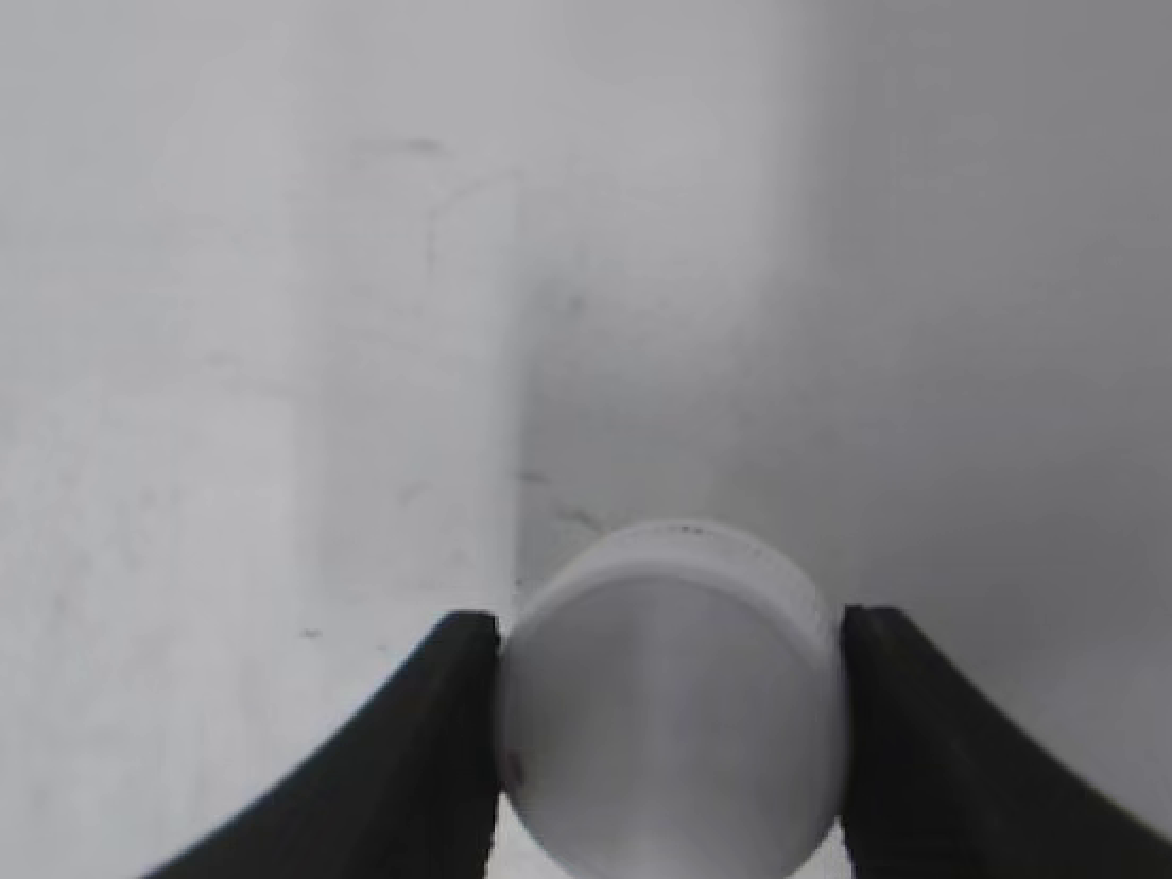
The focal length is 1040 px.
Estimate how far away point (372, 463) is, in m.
0.128
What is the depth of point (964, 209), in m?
0.112
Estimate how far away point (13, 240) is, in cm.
12.9
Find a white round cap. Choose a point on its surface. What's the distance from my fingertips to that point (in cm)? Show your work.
Where the fingertips would meet: at (674, 689), depth: about 12.1 cm
White round cap: at (671, 718), depth: about 10.7 cm
Ahead = object depth - fingertip depth = 10.7 - 12.1 = -1.4 cm
Right of the fingertips: about 0.0 cm
Down from the fingertips: about 0.0 cm
Distance = sqrt(ahead^2 + right^2 + down^2) = sqrt((-1.4)^2 + 0.0^2 + 0.0^2) = 1.4 cm
